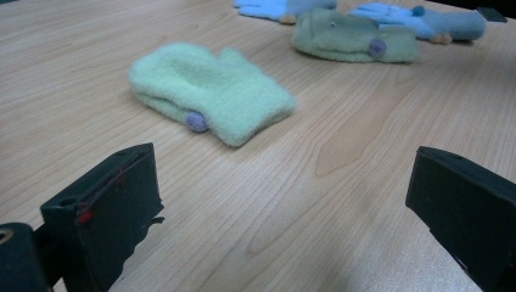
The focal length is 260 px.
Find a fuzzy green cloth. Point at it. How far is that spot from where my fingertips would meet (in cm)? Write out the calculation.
Where the fingertips would meet: pixel (282, 161), depth ≈ 11.2 cm
Fuzzy green cloth: pixel (209, 90), depth ≈ 17.8 cm
Forward = object depth - fingertip depth = 17.8 - 11.2 = 6.6 cm
Right of the fingertips ≈ -4.2 cm
Down from the fingertips ≈ -4.4 cm
Straight-line distance = √(forward² + right² + down²) = √(6.6² + (-4.2)² + (-4.4)²) = 9.0 cm
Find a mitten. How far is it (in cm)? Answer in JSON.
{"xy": [439, 27], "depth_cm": 27.2}
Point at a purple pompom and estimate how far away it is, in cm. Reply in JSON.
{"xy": [196, 121], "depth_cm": 16.7}
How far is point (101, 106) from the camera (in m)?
0.20
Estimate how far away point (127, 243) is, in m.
0.07
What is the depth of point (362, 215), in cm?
13.5
